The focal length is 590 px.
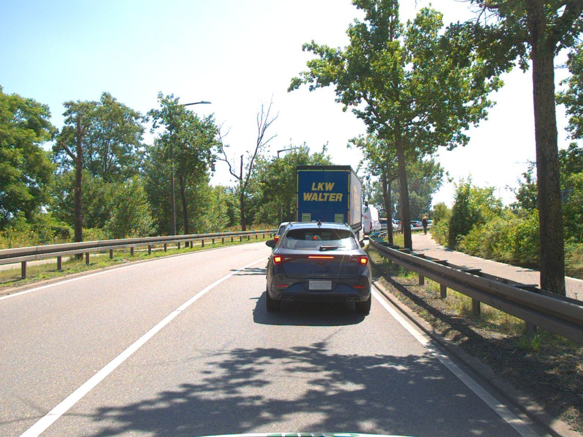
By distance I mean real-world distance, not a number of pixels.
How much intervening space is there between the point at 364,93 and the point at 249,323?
42.7ft

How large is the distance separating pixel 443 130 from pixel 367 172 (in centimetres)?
1140

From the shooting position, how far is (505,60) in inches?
326

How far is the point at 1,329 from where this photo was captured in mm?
8016

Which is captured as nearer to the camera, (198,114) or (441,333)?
(441,333)

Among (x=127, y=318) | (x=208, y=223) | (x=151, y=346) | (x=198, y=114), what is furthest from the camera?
(x=208, y=223)

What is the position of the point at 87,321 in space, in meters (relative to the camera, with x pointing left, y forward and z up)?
(3.00, 8.62, -1.45)

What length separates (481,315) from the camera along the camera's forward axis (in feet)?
28.1

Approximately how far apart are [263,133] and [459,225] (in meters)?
19.9

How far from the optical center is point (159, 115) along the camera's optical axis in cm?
3116

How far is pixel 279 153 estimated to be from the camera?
182 ft

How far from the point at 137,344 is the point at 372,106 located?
14.5 metres

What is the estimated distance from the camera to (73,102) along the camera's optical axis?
55.8 meters

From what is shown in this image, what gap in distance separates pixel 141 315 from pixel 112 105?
49.6 metres

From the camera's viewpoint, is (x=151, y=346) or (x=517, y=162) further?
(x=517, y=162)

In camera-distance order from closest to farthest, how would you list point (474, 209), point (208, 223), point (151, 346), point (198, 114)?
1. point (151, 346)
2. point (474, 209)
3. point (198, 114)
4. point (208, 223)

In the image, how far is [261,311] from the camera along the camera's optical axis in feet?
31.9

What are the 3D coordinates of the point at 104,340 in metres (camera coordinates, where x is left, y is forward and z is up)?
(2.32, 7.26, -1.44)

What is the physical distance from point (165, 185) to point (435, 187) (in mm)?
23257

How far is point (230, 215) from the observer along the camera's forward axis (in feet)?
209

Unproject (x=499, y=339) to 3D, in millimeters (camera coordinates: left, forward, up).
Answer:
(-2358, 6730, -1309)

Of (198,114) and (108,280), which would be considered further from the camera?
(198,114)

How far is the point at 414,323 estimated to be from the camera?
8.75m
